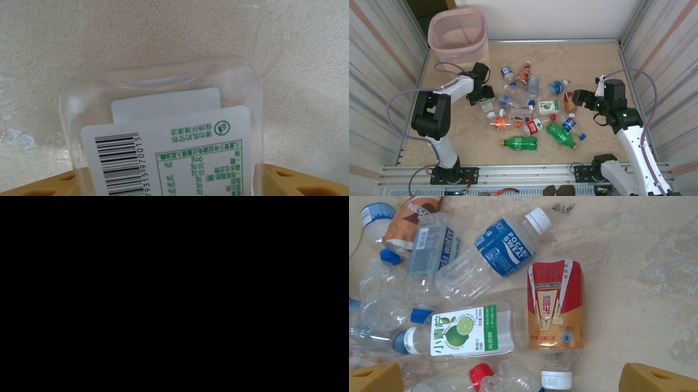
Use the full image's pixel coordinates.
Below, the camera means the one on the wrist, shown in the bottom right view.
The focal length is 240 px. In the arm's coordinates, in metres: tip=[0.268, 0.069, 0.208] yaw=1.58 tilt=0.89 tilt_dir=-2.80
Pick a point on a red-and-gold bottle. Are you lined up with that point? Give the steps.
Red-and-gold bottle: at (554, 303)
Going straight down, the gripper lands at: (574, 375)
Offset right in the picture ≈ -0.009 m
Offset up in the picture ≈ 0.065 m
Picture right, in the arm's axes = (cos(yaw), sin(yaw)) = (cos(1.58), sin(1.58)) = (-0.009, 1.000)
Picture up, in the arm's axes = (-sin(yaw), cos(yaw)) = (-1.000, -0.009)
Move = offset right × picture right + offset up × picture up = -0.009 × (-0.009, 1.000) + 0.065 × (-1.000, -0.009) = (-0.065, -0.010) m
New position = tip + move = (0.268, 0.069) + (-0.065, -0.010) = (0.203, 0.059) m
Length of the move = √((-0.065)² + (-0.010)²) = 0.066 m
Lined up (within 0.02 m)? 0.066 ≥ 0.02, so no
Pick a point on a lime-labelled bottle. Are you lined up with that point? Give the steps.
Lime-labelled bottle: at (461, 331)
Going straight down, the gripper lands at: (574, 375)
Offset right in the picture ≈ -0.128 m
Offset up in the picture ≈ 0.050 m
Picture right, in the arm's axes = (cos(yaw), sin(yaw)) = (cos(1.58), sin(1.58)) = (-0.009, 1.000)
Picture up, in the arm's axes = (-sin(yaw), cos(yaw)) = (-1.000, -0.009)
Move = offset right × picture right + offset up × picture up = -0.128 × (-0.009, 1.000) + 0.050 × (-1.000, -0.009) = (-0.049, -0.128) m
New position = tip + move = (0.268, 0.069) + (-0.049, -0.128) = (0.219, -0.059) m
Length of the move = √((-0.049)² + (-0.128)²) = 0.137 m
Lined up (within 0.02 m)? 0.137 ≥ 0.02, so no
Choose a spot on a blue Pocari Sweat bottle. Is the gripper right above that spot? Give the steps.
Blue Pocari Sweat bottle: at (501, 251)
Going straight down, the gripper lands at: (574, 375)
Offset right in the picture ≈ -0.067 m
Offset up in the picture ≈ 0.135 m
Picture right, in the arm's axes = (cos(yaw), sin(yaw)) = (cos(1.58), sin(1.58)) = (-0.009, 1.000)
Picture up, in the arm's axes = (-sin(yaw), cos(yaw)) = (-1.000, -0.009)
Move = offset right × picture right + offset up × picture up = -0.067 × (-0.009, 1.000) + 0.135 × (-1.000, -0.009) = (-0.134, -0.068) m
New position = tip + move = (0.268, 0.069) + (-0.134, -0.068) = (0.134, 0.001) m
Length of the move = √((-0.134)² + (-0.068)²) = 0.150 m
Lined up (within 0.02 m)? 0.150 ≥ 0.02, so no
